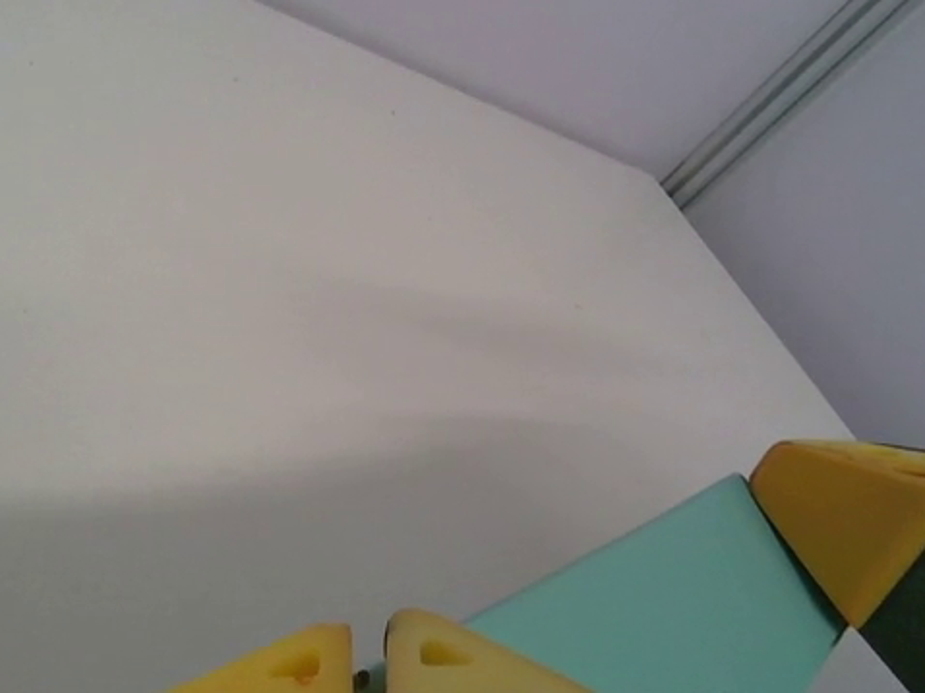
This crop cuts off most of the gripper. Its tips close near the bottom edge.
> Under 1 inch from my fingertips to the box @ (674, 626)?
no
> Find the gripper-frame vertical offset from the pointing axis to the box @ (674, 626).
2.7 cm down
